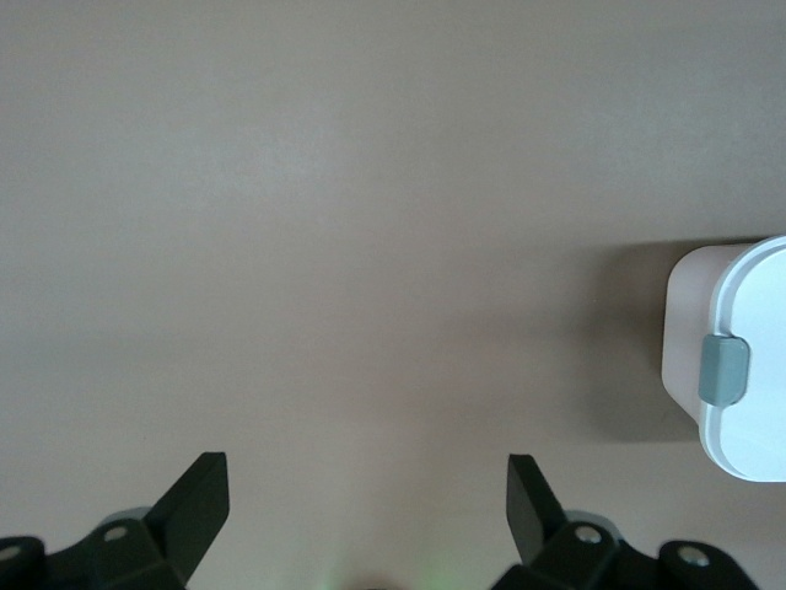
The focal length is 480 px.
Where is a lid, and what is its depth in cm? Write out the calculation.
Position in the image: (743, 353)
Edge pixels: (742, 253), (742, 477)
Span in pixels = 477 - 253 = 224 px
Physical span ≈ 21.5 cm
Depth = focal length × physical span / span in pixels = 480 × 21.5 / 224 = 46.1 cm
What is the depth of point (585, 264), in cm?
56.8
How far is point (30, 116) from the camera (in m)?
0.555
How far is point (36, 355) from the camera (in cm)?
62.1
